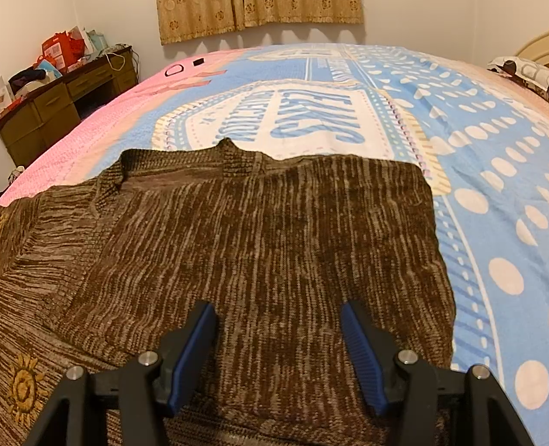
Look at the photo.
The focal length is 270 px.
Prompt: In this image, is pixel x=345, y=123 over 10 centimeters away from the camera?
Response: yes

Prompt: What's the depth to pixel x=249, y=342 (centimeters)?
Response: Estimated at 10.2 centimeters.

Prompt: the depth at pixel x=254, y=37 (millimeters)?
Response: 1570 millimeters.

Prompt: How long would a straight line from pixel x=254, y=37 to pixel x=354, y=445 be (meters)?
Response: Estimated: 2.076 meters.

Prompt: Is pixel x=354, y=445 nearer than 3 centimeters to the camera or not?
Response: no

